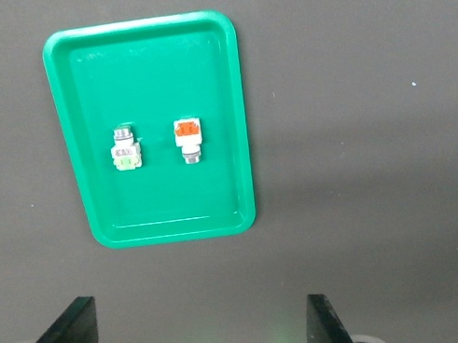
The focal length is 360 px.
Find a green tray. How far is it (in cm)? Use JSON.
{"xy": [145, 74], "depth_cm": 52.5}
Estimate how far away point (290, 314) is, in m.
0.674
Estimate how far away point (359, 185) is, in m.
0.588
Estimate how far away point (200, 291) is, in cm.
65.4
